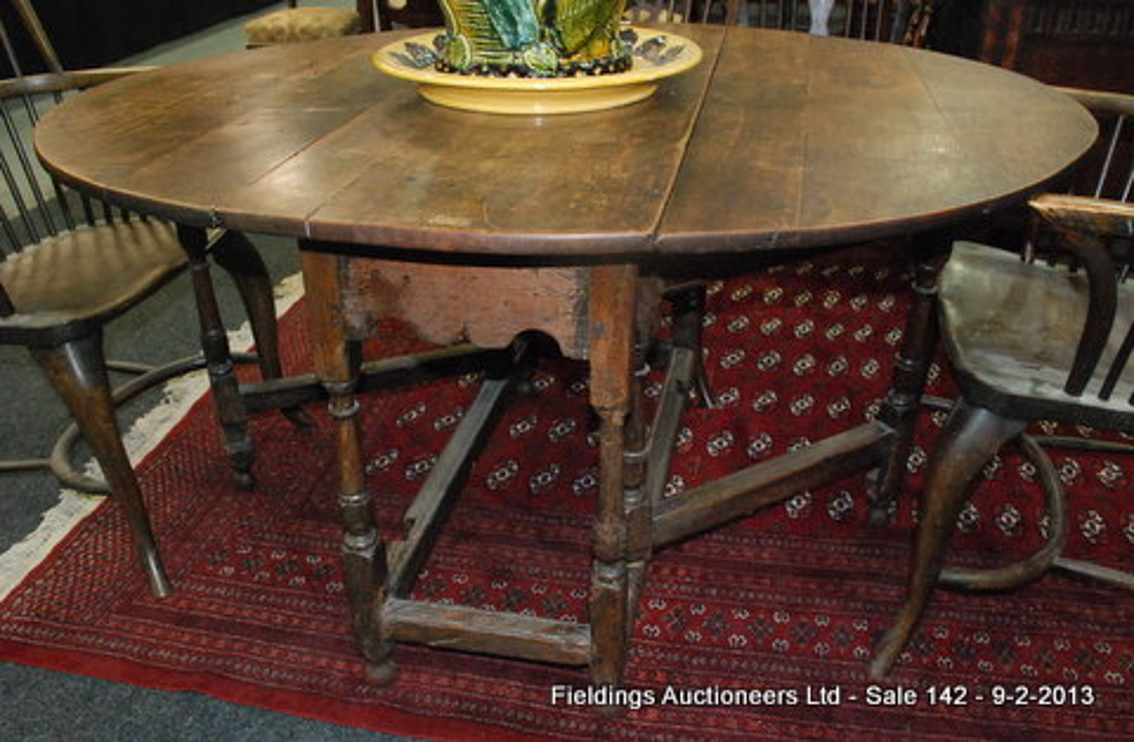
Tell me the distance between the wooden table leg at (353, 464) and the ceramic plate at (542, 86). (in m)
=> 0.593 m
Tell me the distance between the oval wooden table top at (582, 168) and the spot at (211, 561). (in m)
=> 1.093 m
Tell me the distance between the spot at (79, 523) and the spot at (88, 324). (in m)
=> 0.540 m
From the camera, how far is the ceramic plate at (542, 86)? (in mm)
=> 1859 mm
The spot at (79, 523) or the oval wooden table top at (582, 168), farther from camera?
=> the spot at (79, 523)
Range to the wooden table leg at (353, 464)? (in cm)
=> 196.1 cm
